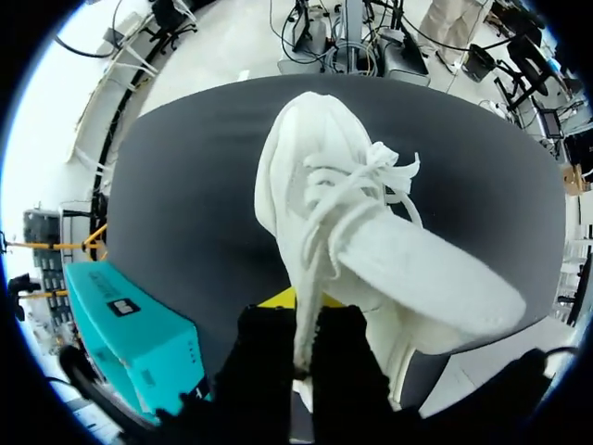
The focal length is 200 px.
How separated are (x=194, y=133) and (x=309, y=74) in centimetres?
21.1

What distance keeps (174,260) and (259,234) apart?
0.167 m

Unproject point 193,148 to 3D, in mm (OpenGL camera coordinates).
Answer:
(-176, 113, -270)

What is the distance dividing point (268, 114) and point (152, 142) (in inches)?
10.87

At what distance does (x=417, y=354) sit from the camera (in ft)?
0.605

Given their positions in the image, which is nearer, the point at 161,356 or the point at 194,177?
the point at 161,356

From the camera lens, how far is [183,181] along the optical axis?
0.883 feet

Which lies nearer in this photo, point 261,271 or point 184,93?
point 261,271

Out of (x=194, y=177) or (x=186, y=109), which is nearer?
(x=194, y=177)

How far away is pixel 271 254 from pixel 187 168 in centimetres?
19.6

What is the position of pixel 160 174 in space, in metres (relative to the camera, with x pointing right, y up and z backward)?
(-0.258, 0.079, -0.285)

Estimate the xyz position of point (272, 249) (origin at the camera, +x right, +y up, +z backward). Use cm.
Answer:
(-3.4, -3.8, -23.1)

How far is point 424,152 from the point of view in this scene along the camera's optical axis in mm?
200

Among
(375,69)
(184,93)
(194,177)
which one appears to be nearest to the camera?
(194,177)

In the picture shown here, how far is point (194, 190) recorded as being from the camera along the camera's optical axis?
0.263m

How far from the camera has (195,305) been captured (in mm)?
254

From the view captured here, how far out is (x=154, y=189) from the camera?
0.287m

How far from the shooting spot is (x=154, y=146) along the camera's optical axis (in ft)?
0.981

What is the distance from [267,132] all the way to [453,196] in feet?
0.849

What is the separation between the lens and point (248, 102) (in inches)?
10.03

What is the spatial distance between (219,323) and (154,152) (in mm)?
343

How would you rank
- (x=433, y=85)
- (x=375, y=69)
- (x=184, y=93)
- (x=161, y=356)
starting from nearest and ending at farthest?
(x=161, y=356) < (x=375, y=69) < (x=433, y=85) < (x=184, y=93)

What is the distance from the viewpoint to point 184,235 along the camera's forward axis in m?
0.262
